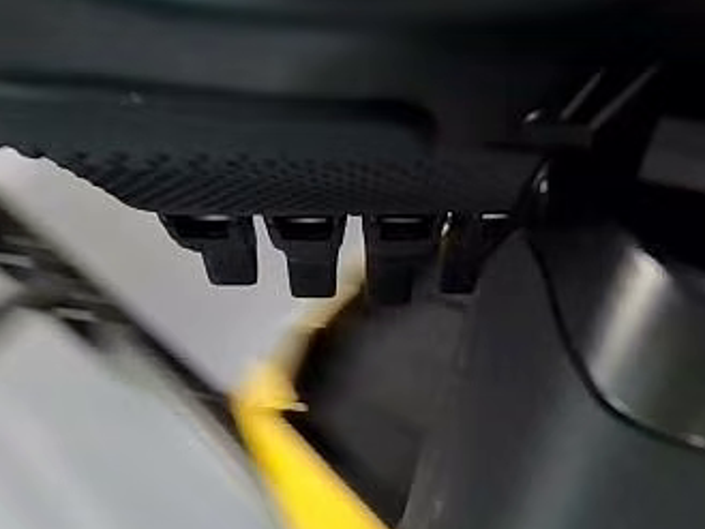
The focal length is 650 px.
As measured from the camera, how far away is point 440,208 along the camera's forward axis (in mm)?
85

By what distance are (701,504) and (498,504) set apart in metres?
0.018

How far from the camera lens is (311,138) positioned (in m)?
0.063

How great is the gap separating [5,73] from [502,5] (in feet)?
0.134

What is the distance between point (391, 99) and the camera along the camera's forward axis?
57 millimetres

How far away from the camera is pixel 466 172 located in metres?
0.068

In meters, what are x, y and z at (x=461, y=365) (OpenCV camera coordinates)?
(0.012, 0.011, 0.073)

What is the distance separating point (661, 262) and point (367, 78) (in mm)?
27

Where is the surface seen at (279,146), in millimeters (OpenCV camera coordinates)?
(-7, -11, 65)

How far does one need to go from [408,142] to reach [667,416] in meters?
0.032

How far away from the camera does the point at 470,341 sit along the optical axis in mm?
70

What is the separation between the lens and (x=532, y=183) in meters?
0.065

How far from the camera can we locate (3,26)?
0.053 m

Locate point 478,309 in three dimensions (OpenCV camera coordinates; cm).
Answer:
(1.4, 0.5, 7.0)

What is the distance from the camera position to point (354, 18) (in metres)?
0.050

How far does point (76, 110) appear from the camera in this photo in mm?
61

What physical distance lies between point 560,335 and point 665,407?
1.0 centimetres

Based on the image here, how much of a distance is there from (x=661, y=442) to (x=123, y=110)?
0.179 ft
